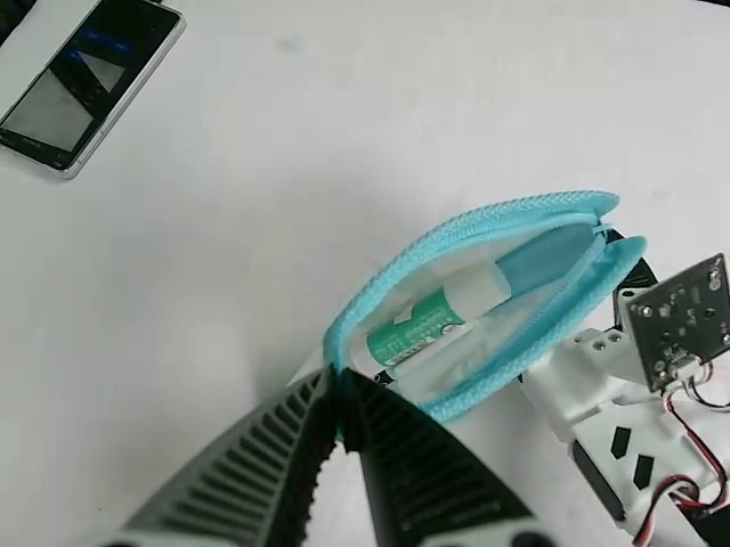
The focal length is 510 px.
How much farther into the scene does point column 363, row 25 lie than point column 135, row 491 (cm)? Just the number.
4.5
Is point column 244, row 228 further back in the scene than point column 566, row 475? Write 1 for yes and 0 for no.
1
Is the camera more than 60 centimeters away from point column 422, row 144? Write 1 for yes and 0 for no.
0
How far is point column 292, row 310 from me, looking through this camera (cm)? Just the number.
31.3
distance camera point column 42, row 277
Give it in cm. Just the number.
33.3
